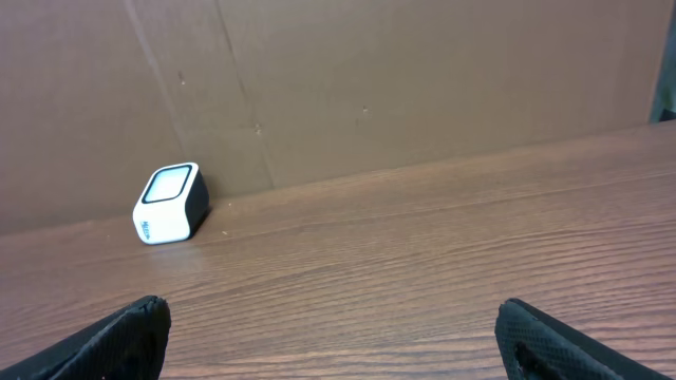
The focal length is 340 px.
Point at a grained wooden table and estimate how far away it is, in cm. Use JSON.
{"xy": [423, 264], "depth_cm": 38.0}
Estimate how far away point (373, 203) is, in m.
0.526
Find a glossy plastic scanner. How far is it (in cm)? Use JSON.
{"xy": [169, 204], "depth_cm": 52.7}
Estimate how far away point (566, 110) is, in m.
0.571
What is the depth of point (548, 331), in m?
0.073
